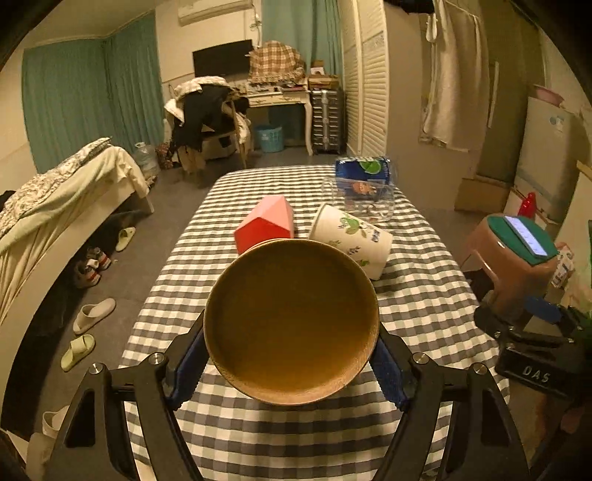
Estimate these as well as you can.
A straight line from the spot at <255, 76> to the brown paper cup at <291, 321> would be 2655 mm long.
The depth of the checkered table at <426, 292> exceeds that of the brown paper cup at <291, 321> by 101 mm.
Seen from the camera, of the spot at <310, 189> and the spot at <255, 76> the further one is the spot at <255, 76>.
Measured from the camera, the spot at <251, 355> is 102 mm away.
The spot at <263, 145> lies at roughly 2367 mm from the camera.
